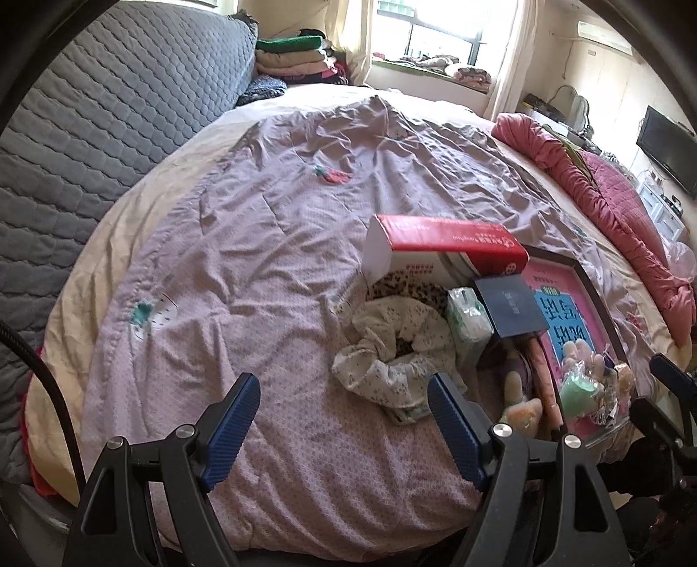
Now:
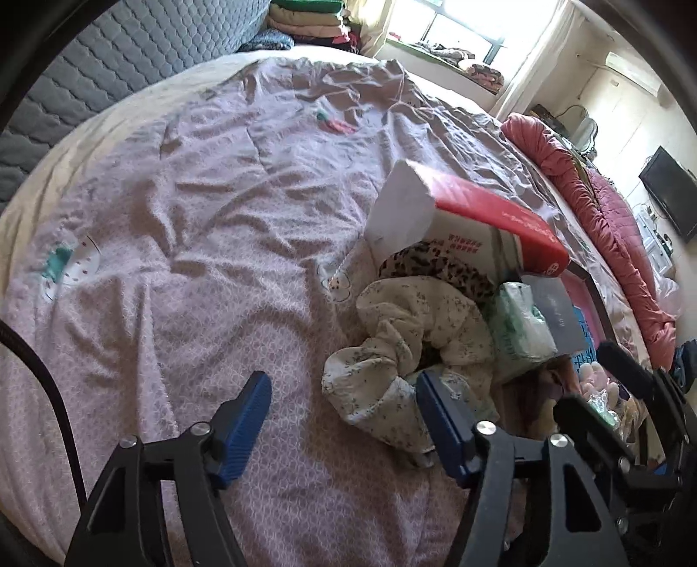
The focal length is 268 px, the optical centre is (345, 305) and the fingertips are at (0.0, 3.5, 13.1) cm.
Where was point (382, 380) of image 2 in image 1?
[368, 363]
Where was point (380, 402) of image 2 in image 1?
[365, 375]
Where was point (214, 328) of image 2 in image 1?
[265, 344]
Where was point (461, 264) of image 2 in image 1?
[418, 283]
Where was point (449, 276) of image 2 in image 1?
[410, 293]
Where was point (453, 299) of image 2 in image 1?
[414, 308]
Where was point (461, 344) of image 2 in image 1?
[425, 337]
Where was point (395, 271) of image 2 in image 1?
[375, 295]
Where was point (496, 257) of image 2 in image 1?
[451, 272]
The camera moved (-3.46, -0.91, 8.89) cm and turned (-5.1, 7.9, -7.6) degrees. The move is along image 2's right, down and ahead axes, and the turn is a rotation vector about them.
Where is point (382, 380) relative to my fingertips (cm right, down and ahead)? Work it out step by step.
In image 1: (368, 363)
Lens distortion: small
Corrected for the turn = (368, 363) rotated by (5.1, -7.9, 7.6) degrees = (325, 338)
Parallax in x = 325 - 382 = -57 px
Pixels from centre = 325 - 345 = -20 px
Depth = (focal length * move right - pixels from centre * move ahead) / parallax = (268 * (-3.46) - (-20) * 8.89) / (-57) = (-927.28 - (-177.8)) / (-57) = -749.48 / (-57) = 13.1 cm
Right of the camera = (x - centre x) * depth / focal length = (382 - 345) * 13.1 / 268 = 1.8 cm
Down from the camera = (y - centre y) * depth / focal length = (380 - 305) * 13.1 / 268 = 3.7 cm
Offset = (right, down, depth) - fingertips = (1.8, 3.7, 13.1) - (0.0, 3.5, 13.1) = (1.8, 0.2, 0.0) cm
Between the fingers? yes
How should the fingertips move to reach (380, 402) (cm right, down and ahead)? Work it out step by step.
In image 1: (365, 375)
Lens distortion: small
Corrected for the turn = (365, 375) rotated by (5.1, -7.9, 7.6) degrees = (320, 350)
Parallax in x = 320 - 380 = -60 px
Pixels from centre = 320 - 345 = -25 px
Depth = (focal length * move right - pixels from centre * move ahead) / parallax = (268 * (-3.46) - (-25) * 8.89) / (-60) = (-927.28 - (-222.25)) / (-60) = -705.03 / (-60) = 11.8 cm
Right of the camera: about 1.6 cm
Down from the camera: about 4.5 cm
Offset = (right, down, depth) - fingertips = (1.6, 4.5, 11.8) - (0.0, 3.5, 13.1) = (1.6, 1.0, -1.3) cm
Between the fingers? yes
